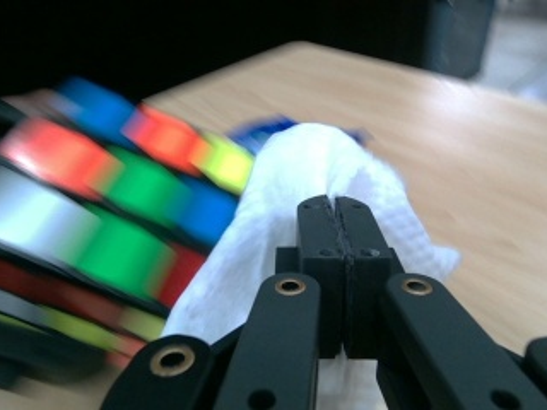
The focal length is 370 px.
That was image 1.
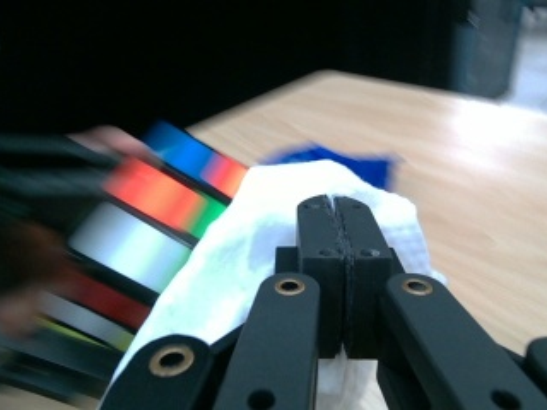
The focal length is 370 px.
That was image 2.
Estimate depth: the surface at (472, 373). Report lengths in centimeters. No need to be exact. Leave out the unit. 5
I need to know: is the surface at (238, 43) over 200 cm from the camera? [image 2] No.
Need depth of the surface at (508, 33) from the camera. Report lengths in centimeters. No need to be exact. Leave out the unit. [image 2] 156
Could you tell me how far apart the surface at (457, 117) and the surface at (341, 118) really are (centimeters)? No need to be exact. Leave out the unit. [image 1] 13
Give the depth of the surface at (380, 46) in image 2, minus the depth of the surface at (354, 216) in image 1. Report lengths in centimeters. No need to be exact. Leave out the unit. 126
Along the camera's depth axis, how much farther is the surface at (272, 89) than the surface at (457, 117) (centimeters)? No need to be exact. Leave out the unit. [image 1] 11
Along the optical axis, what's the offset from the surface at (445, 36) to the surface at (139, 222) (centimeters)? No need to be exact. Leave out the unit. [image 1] -133
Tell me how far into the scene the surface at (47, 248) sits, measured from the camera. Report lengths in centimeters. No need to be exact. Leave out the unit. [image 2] 16
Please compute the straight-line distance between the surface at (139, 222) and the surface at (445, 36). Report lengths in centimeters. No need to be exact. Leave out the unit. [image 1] 168
